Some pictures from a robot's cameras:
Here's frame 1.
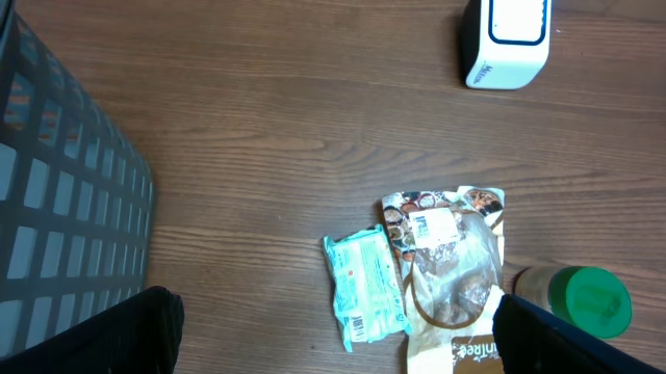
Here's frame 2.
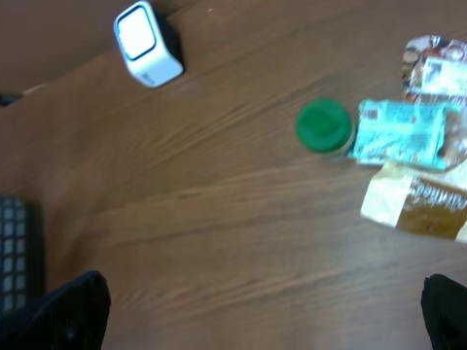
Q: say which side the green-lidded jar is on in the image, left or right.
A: right
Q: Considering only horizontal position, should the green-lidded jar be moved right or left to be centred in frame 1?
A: left
